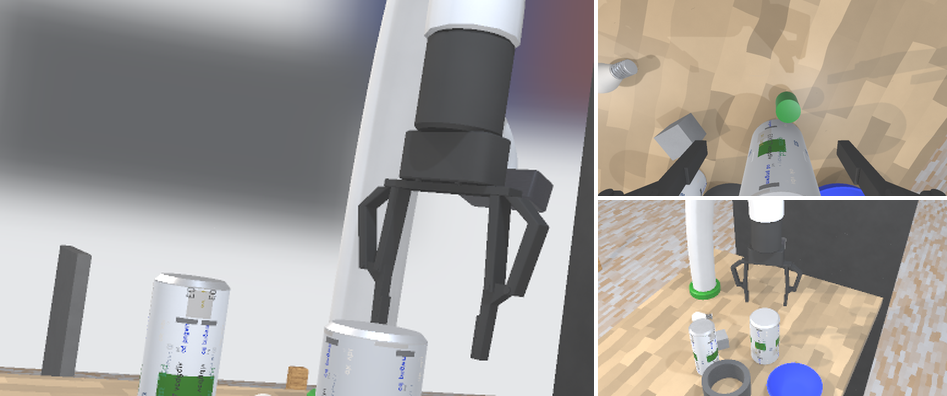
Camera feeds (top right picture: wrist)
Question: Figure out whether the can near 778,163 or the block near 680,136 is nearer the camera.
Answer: can

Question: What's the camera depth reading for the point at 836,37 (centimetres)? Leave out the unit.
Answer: 20.4

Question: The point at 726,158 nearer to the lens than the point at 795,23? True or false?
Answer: False.

